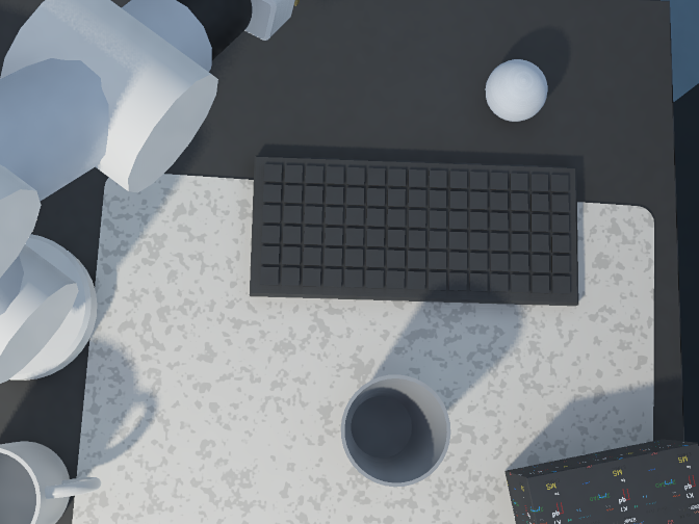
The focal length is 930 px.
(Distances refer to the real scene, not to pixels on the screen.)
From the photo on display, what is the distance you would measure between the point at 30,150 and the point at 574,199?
51.8 cm

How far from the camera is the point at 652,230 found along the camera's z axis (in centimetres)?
88.6

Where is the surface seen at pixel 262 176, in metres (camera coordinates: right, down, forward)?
(-0.080, -0.079, 0.852)

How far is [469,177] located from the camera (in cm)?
86.5

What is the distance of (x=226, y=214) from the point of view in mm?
858

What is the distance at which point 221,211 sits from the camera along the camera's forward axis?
0.858 meters

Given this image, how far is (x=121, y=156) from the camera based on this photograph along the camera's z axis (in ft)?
1.926

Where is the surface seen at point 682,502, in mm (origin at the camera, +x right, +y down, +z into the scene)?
(275, 199, 774)

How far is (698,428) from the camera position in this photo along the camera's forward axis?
1158 mm

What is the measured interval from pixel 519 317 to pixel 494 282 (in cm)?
4.4

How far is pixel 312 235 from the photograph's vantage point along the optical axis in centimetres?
84.4

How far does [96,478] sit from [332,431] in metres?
0.208

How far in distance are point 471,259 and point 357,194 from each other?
4.72 inches

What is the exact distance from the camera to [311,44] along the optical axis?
2.923 feet

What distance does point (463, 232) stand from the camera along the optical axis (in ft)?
2.804

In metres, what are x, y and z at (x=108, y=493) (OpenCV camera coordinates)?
(-0.212, 0.203, 0.814)

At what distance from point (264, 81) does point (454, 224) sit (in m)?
0.225

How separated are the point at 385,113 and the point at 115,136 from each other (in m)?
0.360
